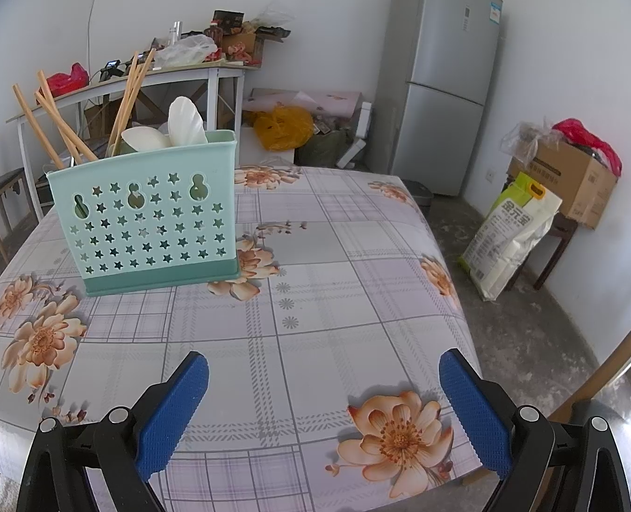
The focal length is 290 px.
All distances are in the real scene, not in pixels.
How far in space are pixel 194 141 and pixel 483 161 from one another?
2.165 meters

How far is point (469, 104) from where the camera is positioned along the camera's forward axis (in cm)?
159.5

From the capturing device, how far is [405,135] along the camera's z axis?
1.712 m

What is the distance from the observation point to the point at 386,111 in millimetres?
1859

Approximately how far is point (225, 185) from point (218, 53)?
951 mm

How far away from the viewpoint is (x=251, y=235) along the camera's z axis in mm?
382

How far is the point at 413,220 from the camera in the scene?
495mm

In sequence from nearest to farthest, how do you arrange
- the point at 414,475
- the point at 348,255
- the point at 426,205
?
the point at 414,475 < the point at 348,255 < the point at 426,205

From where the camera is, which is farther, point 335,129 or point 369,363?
point 335,129

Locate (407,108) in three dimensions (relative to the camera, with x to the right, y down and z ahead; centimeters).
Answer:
(57.4, -95.8, 160.4)

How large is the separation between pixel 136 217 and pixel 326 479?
0.870 ft

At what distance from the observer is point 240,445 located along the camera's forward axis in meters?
0.172

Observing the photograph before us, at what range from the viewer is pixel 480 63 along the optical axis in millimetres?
1407

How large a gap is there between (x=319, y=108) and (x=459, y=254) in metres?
1.353

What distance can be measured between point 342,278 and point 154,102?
90.29 inches

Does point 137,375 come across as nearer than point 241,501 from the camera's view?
No

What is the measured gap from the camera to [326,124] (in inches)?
75.66

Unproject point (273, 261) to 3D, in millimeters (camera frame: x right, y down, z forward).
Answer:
(-51, 6, 346)

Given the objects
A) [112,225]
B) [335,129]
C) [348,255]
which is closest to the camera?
[112,225]

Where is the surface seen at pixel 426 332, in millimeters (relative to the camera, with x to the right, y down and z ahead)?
(119, 81, 283)

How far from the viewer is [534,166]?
3.340 feet

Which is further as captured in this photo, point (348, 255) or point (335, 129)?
point (335, 129)

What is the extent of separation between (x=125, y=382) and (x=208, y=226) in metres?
0.162
